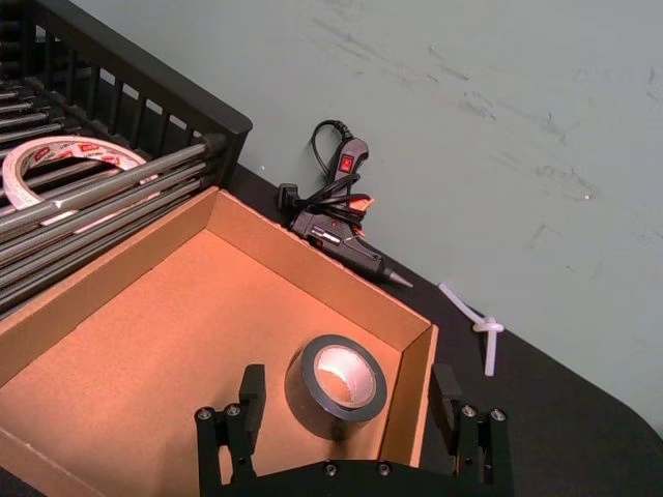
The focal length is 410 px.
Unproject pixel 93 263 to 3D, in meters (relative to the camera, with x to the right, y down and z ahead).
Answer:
(-0.128, 0.005, 0.216)

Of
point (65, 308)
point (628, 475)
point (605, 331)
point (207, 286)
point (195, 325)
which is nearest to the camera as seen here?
point (65, 308)

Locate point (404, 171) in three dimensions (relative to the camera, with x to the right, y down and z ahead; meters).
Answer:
(0.064, -0.077, 0.375)

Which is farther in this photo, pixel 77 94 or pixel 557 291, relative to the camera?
pixel 557 291

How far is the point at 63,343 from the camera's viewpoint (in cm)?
21.7

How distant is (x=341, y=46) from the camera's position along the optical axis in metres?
0.343

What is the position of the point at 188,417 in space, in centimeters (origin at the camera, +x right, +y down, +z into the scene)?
(-7.9, 8.8, 21.8)

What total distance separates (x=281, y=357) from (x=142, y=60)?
242 millimetres

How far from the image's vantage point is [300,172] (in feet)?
1.351

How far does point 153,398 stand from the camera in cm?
21.8

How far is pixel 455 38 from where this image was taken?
313 millimetres

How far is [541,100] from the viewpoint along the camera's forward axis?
31.4 centimetres

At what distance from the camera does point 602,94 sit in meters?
0.299

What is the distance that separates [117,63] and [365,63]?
7.55 inches

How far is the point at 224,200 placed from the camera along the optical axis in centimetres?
31.5

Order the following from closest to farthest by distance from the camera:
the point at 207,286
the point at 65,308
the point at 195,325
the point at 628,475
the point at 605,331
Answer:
1. the point at 65,308
2. the point at 195,325
3. the point at 207,286
4. the point at 628,475
5. the point at 605,331

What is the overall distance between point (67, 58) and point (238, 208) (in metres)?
0.186

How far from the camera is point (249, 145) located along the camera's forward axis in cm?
41.9

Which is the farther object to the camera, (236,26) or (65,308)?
(236,26)

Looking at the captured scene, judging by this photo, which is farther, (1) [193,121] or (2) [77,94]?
(2) [77,94]

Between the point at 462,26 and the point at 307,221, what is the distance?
195 mm

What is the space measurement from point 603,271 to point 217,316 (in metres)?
0.333

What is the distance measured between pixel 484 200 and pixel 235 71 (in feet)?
0.857
